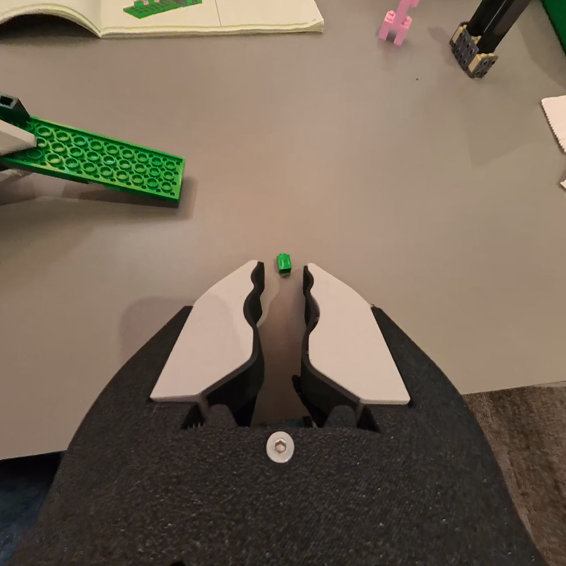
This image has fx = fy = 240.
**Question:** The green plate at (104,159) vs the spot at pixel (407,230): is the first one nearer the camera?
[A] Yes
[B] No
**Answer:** A

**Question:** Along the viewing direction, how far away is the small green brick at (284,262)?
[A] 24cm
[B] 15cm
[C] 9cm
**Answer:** B

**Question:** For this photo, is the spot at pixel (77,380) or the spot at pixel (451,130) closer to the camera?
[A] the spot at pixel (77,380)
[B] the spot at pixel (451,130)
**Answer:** A

